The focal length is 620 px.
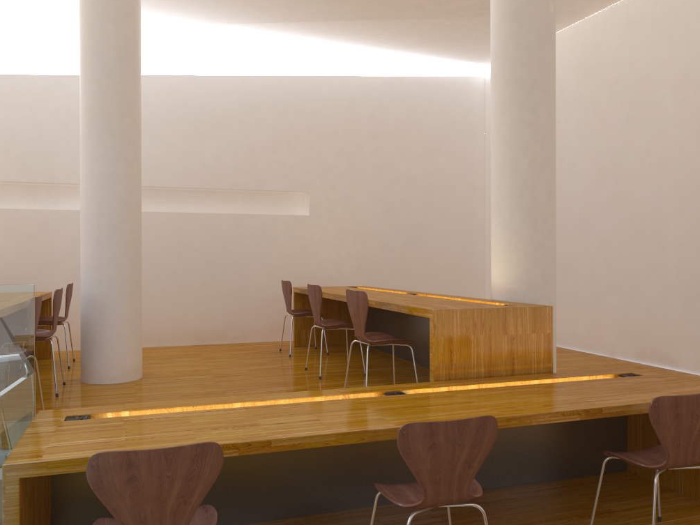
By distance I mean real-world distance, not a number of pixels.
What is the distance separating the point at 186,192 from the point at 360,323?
11.7ft

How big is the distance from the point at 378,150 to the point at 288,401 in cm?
471

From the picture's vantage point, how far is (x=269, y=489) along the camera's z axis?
2959 mm

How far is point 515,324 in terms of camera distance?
3.47 m

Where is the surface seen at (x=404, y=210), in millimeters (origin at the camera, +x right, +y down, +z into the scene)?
(631, -611, 7224)

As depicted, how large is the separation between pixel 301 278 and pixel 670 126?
3.84 meters

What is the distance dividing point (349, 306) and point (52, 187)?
3.90m

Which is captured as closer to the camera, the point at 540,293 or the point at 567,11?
the point at 540,293

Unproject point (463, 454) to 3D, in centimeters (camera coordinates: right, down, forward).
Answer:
(40, 67, 216)

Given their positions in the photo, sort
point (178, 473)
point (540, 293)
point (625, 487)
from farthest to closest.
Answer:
point (540, 293) → point (625, 487) → point (178, 473)

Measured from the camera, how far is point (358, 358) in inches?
217

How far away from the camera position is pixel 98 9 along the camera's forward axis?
4.40 metres

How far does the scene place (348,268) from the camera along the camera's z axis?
700 cm

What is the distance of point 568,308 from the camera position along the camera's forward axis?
6.11 m

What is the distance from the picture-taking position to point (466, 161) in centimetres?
749

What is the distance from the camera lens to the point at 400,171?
7.21 meters

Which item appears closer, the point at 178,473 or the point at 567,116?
the point at 178,473

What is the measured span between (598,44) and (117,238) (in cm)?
455

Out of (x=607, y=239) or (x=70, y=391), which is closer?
(x=70, y=391)

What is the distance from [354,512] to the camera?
3065 millimetres

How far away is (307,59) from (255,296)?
8.94ft

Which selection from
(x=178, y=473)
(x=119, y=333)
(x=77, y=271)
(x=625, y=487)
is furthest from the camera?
(x=77, y=271)

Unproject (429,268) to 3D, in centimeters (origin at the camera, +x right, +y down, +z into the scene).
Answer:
(95, 7, 733)
